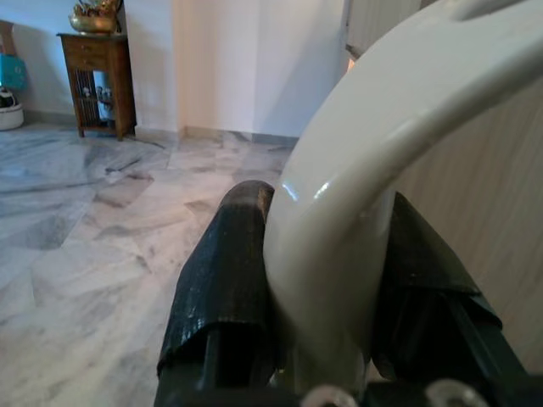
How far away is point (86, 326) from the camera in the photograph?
0.988 meters

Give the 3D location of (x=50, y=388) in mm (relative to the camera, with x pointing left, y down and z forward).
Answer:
(526, 454, 831)

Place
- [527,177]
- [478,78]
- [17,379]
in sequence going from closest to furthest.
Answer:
1. [478,78]
2. [527,177]
3. [17,379]

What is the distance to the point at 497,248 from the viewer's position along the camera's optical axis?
57.1cm

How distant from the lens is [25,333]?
95.9 centimetres

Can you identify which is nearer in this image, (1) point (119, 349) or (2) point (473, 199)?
(2) point (473, 199)

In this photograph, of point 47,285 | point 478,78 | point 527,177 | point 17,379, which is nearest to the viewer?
point 478,78

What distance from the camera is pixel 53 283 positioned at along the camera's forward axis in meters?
1.136

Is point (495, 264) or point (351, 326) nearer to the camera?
point (351, 326)

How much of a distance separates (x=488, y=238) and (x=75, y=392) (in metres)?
0.949

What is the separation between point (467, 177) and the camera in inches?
20.88

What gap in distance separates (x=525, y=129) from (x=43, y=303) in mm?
1268

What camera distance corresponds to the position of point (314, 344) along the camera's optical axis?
6.3 cm

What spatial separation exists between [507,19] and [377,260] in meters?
0.046

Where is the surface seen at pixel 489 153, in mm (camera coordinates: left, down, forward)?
(-322, -68, 505)

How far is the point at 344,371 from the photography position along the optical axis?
6.7 cm

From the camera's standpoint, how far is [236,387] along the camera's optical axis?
6.4 centimetres

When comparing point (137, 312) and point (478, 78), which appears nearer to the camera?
point (478, 78)

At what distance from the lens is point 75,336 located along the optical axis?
957mm

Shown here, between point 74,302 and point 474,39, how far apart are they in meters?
1.245

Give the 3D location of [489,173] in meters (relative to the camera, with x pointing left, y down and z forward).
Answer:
(-0.330, -0.039, 0.519)
